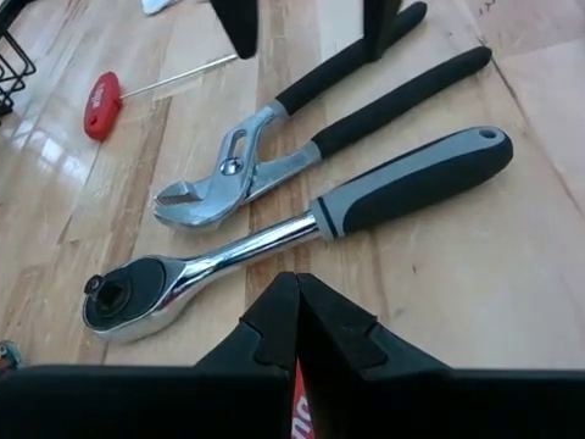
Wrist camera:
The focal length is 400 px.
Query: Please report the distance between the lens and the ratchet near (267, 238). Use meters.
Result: 0.172
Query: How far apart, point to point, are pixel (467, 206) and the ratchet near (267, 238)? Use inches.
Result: 3.3
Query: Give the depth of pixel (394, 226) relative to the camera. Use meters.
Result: 0.174
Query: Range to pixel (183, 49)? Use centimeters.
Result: 32.9
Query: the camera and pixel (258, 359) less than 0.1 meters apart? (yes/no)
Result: yes
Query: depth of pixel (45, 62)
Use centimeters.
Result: 41.6
